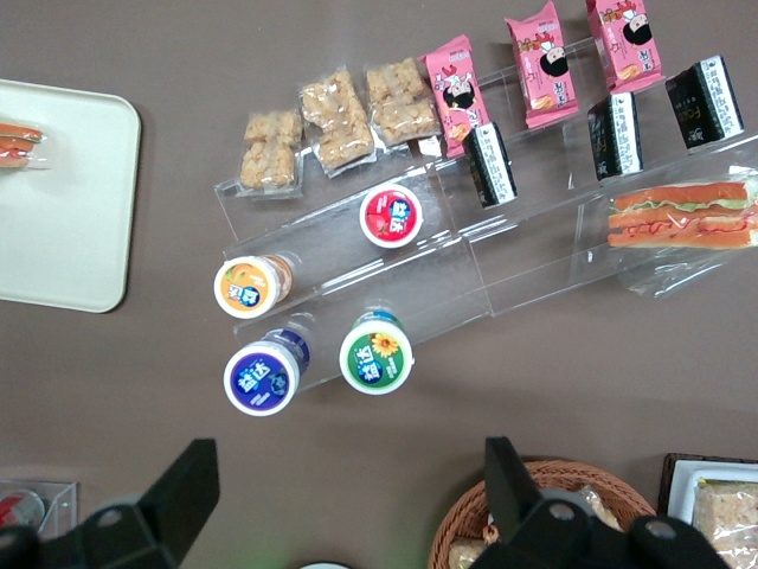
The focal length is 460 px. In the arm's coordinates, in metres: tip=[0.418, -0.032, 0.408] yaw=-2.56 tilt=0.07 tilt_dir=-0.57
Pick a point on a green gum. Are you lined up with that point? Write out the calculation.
Green gum: pixel (378, 352)
Spot straight below the gripper: (379, 339)
Error right in the image ≈ -0.002 m
Error up in the image ≈ -0.010 m
Image right, in the arm's axes = (cos(yaw), sin(yaw)) = (cos(-2.56), sin(-2.56)) = (-0.836, -0.549)
Image up, in the arm's axes = (-sin(yaw), cos(yaw)) = (0.549, -0.836)
Move = error right × image right + error up × image up = -0.002 × (-0.836, -0.549) + (-0.010) × (0.549, -0.836) = (-0.004, 0.009) m
Goal = tip + move = (0.418, -0.032) + (-0.004, 0.009) = (0.414, -0.023) m
Distance to move = √((-0.004)² + 0.009²) = 0.010 m
Lined up (within 0.02 m)? 0.010 < 0.02, so yes
